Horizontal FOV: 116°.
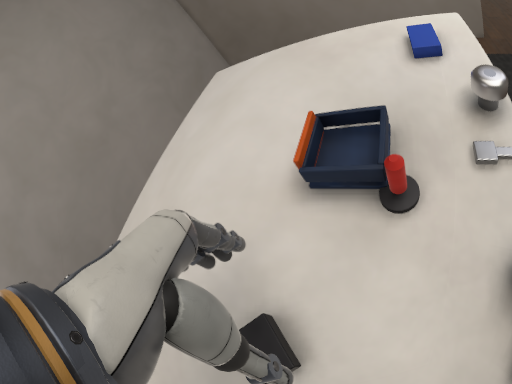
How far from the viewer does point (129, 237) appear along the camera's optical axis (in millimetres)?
101

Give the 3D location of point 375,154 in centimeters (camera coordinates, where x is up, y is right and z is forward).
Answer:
(5.0, 16.0, 31.1)

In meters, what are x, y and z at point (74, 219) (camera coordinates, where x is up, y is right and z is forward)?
(-0.178, -1.175, 1.343)

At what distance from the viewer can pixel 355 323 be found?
0.23 metres

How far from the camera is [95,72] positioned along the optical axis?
1.39 metres

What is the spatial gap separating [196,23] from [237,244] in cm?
258.9

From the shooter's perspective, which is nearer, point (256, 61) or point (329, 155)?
point (329, 155)

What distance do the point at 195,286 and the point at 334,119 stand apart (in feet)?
1.07

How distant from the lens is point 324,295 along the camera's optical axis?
0.26 m

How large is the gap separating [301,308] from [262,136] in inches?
12.98

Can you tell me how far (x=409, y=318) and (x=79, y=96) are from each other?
6.256 feet

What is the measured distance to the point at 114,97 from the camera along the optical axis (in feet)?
5.04

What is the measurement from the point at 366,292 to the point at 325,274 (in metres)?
0.05

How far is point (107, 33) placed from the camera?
1.41 m

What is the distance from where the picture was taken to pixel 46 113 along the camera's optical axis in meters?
1.16

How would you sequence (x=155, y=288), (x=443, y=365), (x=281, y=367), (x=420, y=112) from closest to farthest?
(x=155, y=288)
(x=281, y=367)
(x=443, y=365)
(x=420, y=112)

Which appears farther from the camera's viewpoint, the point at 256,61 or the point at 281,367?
the point at 256,61

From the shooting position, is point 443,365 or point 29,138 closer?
point 443,365

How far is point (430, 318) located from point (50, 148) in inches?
71.50

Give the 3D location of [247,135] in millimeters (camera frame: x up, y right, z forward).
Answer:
(117, -18, 518)

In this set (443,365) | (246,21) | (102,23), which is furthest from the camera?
(246,21)

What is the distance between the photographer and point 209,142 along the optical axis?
59.1 cm

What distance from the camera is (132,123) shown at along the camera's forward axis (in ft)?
5.49
